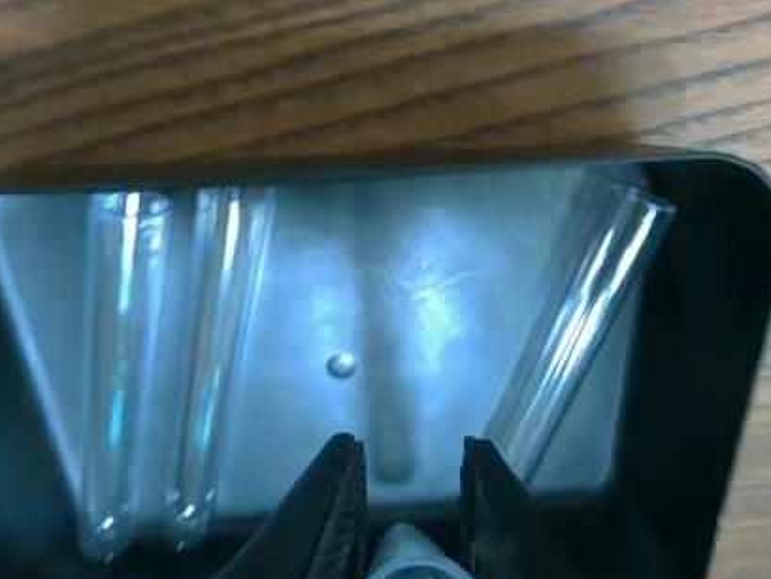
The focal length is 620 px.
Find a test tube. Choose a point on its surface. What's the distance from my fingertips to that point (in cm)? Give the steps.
Where the fingertips would meet: pixel (417, 466), depth: about 9.8 cm
Test tube: pixel (127, 214), depth: about 14.8 cm
Forward = object depth - fingertip depth = 14.8 - 9.8 = 5.0 cm
Right of the fingertips: about -7.0 cm
Down from the fingertips: about -4.6 cm
Distance = sqrt(forward^2 + right^2 + down^2) = sqrt(5.0^2 + (-7.0)^2 + (-4.6)^2) = 9.8 cm
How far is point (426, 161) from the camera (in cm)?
14.3
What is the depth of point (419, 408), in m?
0.178
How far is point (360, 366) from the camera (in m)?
0.171
